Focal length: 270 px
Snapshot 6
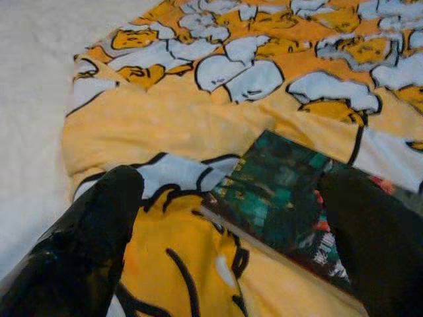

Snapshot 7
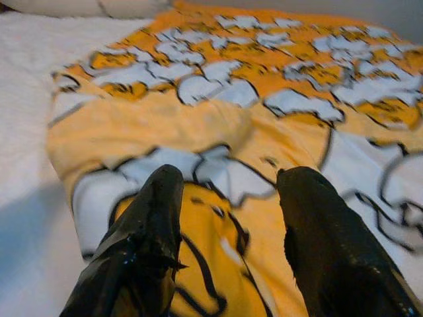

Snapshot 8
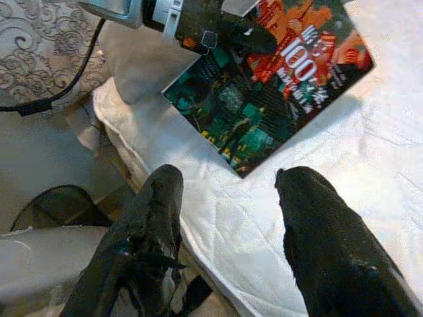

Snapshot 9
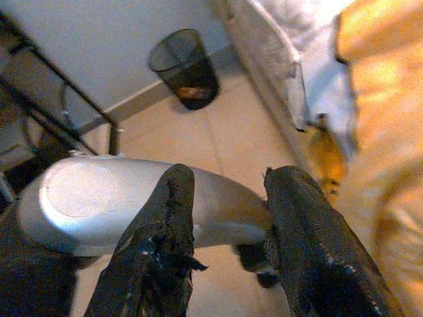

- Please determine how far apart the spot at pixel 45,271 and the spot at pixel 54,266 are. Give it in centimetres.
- 0.8 cm
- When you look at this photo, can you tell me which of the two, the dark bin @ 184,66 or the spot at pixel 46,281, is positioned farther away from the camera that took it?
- the dark bin @ 184,66
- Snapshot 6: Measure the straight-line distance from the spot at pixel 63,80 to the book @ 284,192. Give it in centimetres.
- 46.3 cm
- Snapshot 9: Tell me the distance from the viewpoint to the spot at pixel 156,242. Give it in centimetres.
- 6.4 cm
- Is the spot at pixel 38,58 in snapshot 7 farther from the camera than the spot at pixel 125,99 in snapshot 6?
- yep
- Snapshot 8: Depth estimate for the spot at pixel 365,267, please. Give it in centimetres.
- 5.6 cm
